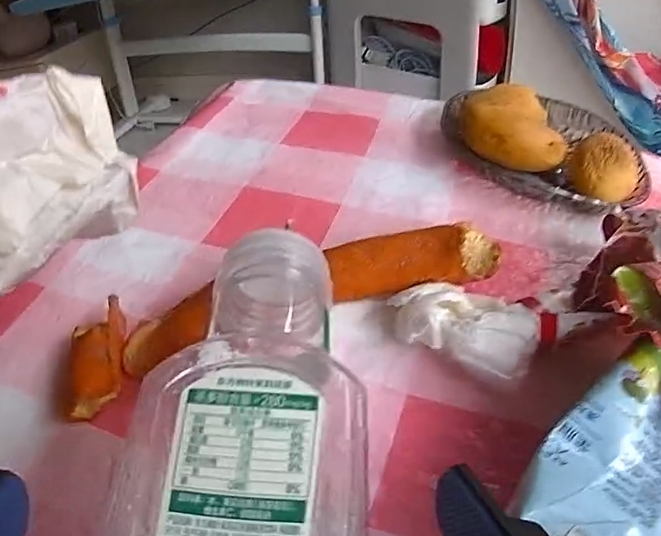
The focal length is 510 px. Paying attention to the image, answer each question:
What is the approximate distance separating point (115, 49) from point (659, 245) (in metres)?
1.730

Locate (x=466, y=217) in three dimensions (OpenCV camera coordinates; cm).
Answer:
(7.3, -2.8, 26.2)

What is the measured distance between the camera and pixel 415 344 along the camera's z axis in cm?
18.2

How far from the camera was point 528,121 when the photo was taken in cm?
31.0

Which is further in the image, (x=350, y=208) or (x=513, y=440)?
(x=350, y=208)

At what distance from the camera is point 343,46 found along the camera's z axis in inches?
53.42

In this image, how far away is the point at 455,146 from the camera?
0.319 m

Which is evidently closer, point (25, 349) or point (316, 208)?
point (25, 349)

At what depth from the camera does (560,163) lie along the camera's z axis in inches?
11.85

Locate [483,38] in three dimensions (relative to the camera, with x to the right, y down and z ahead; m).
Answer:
(0.435, -0.628, 1.230)

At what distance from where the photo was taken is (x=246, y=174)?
11.29 inches

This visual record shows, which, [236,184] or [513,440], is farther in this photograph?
[236,184]

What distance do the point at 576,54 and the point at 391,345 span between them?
1.288m

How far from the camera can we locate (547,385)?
0.170 m

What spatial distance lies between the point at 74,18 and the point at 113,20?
0.172 meters

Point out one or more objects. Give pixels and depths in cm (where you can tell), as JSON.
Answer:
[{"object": "pink-and-white checked table", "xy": [394, 440], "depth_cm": 15.2}, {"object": "long orange peel", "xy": [394, 268], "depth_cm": 20.2}, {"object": "clear bottle", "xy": [233, 506]}, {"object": "torn red wrapper", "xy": [640, 283]}, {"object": "twisted white tissue", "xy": [467, 326], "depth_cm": 17.7}, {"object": "smaller curled peel", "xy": [95, 371], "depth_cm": 16.2}]

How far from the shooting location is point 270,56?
1.594 m

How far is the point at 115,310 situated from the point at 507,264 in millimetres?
182
